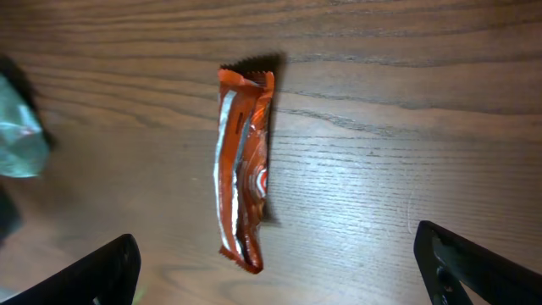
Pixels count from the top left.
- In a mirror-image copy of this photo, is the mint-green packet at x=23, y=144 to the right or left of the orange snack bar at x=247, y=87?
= right
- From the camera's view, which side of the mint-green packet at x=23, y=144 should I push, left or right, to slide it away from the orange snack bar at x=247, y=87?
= right
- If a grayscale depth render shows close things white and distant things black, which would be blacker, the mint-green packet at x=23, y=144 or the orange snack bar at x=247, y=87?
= the mint-green packet
